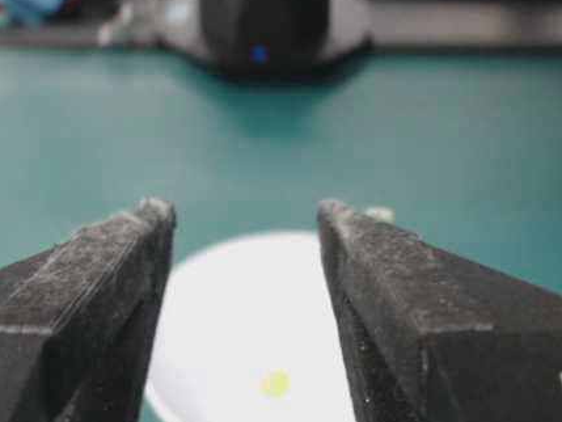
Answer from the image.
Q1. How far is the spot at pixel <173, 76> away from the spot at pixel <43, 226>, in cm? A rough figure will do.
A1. 24

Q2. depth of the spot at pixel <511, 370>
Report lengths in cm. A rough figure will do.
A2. 8

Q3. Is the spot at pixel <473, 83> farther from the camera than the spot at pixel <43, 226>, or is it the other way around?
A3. spot at pixel <473, 83>

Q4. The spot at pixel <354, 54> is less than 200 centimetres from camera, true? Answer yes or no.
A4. yes

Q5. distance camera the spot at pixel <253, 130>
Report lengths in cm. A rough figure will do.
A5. 71

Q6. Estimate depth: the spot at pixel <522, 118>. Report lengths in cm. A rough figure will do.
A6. 74

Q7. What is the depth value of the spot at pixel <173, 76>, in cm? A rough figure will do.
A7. 78

